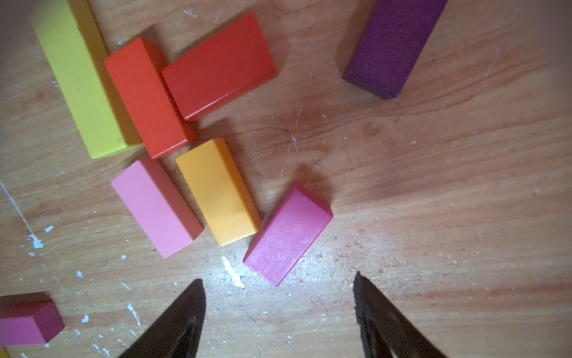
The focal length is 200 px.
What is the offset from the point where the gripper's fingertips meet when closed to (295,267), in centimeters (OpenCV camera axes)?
(1.1, 1.2, 5.3)

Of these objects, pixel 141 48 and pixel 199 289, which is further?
pixel 141 48

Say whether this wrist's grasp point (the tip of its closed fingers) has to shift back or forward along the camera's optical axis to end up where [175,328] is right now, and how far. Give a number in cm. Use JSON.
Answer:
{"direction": "back", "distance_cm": 2.5}

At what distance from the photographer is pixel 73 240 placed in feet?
0.56

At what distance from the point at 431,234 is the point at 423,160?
0.153 feet

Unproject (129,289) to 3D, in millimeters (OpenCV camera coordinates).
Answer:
(-130, 92, 173)

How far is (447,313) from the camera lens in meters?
0.14

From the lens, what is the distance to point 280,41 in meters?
0.12

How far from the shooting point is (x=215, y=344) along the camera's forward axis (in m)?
0.17

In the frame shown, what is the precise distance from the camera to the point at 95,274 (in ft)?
0.57

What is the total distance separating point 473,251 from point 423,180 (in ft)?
0.18

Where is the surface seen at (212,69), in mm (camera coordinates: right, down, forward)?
(-37, -55, 112)

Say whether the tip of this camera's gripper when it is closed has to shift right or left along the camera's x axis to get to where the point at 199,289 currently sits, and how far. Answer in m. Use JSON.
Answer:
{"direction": "left", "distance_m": 0.036}

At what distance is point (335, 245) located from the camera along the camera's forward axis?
0.14 metres

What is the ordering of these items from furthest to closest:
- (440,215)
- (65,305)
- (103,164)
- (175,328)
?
(65,305) > (103,164) > (440,215) > (175,328)

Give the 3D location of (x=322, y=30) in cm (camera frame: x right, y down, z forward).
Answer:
(2.5, -7.8, 11.5)

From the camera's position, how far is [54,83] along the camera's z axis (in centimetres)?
14.3

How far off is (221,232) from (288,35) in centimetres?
12.1

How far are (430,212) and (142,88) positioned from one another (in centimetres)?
19.1

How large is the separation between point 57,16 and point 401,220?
0.24 meters

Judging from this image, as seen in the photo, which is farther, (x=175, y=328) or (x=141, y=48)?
(x=141, y=48)

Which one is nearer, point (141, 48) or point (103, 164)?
point (141, 48)

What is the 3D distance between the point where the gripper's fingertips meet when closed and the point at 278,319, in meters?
0.09

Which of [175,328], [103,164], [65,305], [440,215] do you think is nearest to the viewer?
[175,328]

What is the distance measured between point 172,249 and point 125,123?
8.4cm

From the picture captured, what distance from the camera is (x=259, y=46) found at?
106mm

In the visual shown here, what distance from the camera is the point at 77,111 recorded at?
0.13 meters
